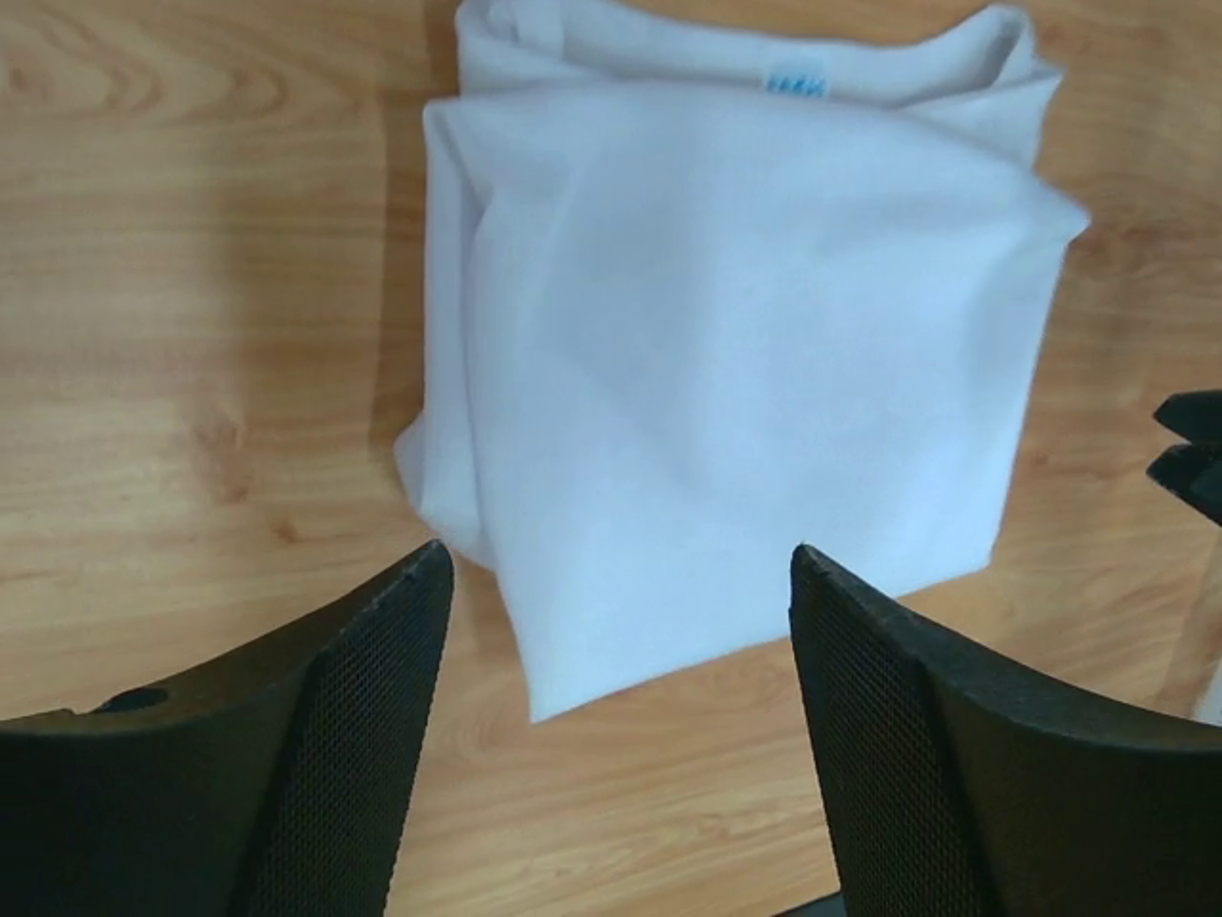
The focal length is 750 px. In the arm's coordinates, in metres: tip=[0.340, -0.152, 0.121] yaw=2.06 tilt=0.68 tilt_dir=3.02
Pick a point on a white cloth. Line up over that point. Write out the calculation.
White cloth: pixel (736, 314)
Spot straight below the gripper: (507, 456)
Offset right in the image ≈ 0.077 m
Offset up in the image ≈ 0.037 m
Image right, in the arm's axes = (cos(yaw), sin(yaw)) = (cos(2.06), sin(2.06)) = (-0.470, 0.883)
Image up, in the arm's axes = (-sin(yaw), cos(yaw)) = (-0.883, -0.470)
Move = offset right · image right + offset up · image up = 0.077 · (-0.470, 0.883) + 0.037 · (-0.883, -0.470) = (-0.069, 0.051) m
Goal = tip + move = (0.340, -0.152) + (-0.069, 0.051) = (0.271, -0.101) m
Length of the move = √((-0.069)² + 0.051²) = 0.086 m
Lined up before moving (within 0.02 m)? 0.086 ≥ 0.02, so no
